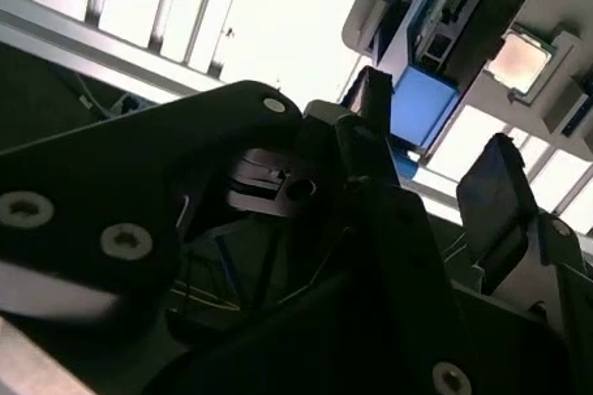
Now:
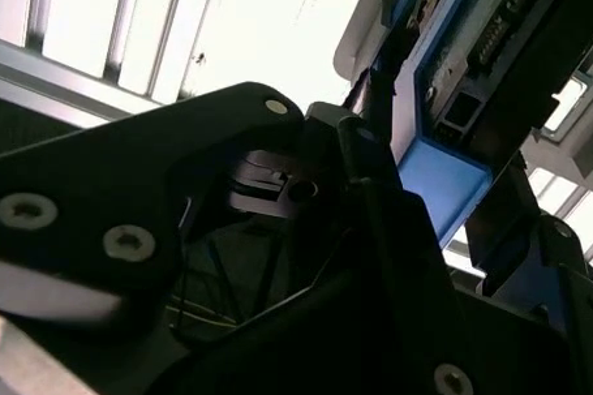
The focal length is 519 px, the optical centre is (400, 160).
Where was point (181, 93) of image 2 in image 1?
[212, 63]
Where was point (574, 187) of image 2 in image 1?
[545, 146]
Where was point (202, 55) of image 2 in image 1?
[231, 29]
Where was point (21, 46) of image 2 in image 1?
[81, 20]
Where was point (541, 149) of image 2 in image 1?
[515, 110]
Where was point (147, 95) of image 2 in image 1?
[184, 63]
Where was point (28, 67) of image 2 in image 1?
[87, 39]
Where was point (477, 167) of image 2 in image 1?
[450, 87]
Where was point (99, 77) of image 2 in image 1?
[145, 47]
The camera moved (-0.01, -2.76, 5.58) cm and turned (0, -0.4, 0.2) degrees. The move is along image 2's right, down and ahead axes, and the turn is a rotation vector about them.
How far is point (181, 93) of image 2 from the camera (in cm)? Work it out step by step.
Match in image 1: (212, 63)
Lens distortion: small
With the camera's turn undone = (212, 63) rotated by (0, 0.4, -0.2) degrees = (216, 64)
Disparity in x = 216 − 181 = 35 px
Pixels from centre = 216 − 400 = -184 px
Depth = (focal length × move right − pixels from centre × move ahead) ÷ disparity = (519 × (-0.01) − (-184) × 5.58) ÷ 35 = (-5.19 − (-1026.72)) ÷ 35 = 1021.53 ÷ 35 = 29.2 cm
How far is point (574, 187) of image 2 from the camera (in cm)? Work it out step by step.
Match in image 1: (545, 146)
Lens distortion: small
With the camera's turn undone = (545, 146) rotated by (0, 0.4, -0.2) degrees = (549, 145)
Disparity in y = 145 − 187 = -42 px
Pixels from centre = 145 − 160 = -15 px
Depth = (focal length × move down − pixels from centre × move ahead) ÷ disparity = (519 × (-2.76) − (-15) × 5.58) ÷ (-42) = (-1432.44 − (-83.7)) ÷ (-42) = -1348.74 ÷ (-42) = 32.1 cm
